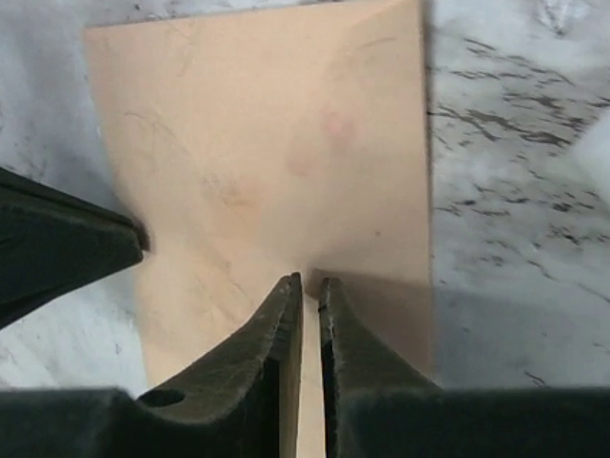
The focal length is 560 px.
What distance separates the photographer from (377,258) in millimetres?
141

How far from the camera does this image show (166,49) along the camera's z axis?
159 mm

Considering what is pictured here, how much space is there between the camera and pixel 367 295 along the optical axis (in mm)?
146

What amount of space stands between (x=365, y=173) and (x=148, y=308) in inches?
4.16

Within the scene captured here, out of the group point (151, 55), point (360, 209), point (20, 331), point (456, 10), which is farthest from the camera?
point (20, 331)

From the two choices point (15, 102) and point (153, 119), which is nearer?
point (153, 119)

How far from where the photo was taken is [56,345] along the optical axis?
253mm

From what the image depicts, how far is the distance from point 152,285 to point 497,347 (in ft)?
0.389

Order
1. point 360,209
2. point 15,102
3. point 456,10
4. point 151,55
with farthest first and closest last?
point 15,102 > point 151,55 > point 360,209 > point 456,10

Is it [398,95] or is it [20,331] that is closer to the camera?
[398,95]

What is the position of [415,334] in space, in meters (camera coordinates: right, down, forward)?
(0.028, 0.027, 0.141)

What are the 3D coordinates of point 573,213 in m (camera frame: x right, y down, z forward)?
(0.055, -0.003, 0.111)

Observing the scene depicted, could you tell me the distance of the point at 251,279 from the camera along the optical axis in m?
0.168

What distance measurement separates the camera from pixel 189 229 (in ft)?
0.580

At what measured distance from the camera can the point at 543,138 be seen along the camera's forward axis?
0.360ft

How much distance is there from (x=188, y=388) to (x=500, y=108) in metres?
0.081

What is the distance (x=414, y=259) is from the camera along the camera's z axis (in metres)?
0.135

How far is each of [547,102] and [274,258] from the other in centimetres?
8.4

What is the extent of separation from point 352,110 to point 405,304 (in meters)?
0.049

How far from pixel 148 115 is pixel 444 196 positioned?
95 millimetres

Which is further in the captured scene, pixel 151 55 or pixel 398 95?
pixel 151 55

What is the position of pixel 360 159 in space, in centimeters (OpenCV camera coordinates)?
(1.3, -1.7, 13.5)

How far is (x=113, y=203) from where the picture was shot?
0.641 feet
